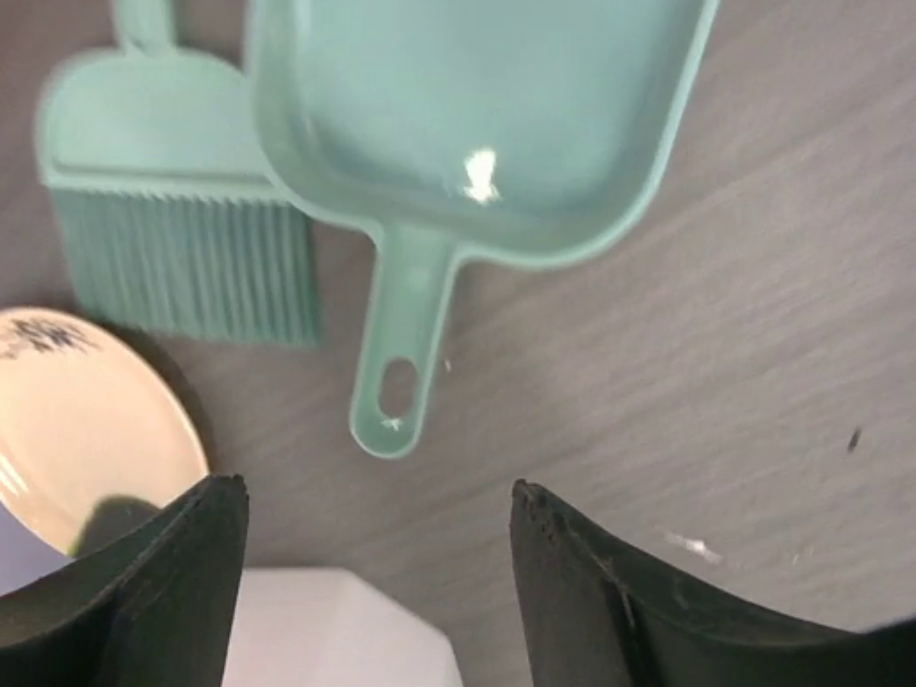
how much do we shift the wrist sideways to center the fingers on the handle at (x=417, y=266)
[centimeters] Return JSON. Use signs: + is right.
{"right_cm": 1.3}

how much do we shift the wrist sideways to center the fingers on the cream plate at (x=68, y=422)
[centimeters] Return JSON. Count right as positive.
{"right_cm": -16.6}

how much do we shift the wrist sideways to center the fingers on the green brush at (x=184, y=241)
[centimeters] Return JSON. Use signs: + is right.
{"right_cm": -8.4}

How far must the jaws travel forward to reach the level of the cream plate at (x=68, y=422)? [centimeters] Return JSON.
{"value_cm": 14.6}

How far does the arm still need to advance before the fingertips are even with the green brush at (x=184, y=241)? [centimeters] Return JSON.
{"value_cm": 16.2}

